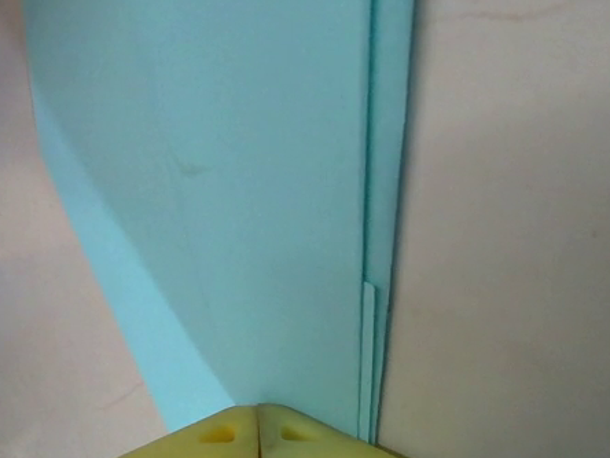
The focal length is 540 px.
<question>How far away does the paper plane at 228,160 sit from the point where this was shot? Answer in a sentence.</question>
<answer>The paper plane at 228,160 sits 8.3 centimetres from the camera.</answer>
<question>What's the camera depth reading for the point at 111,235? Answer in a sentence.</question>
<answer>The estimated depth of the point at 111,235 from the camera is 11.3 centimetres.</answer>
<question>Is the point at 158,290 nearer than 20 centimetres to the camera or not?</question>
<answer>Yes</answer>
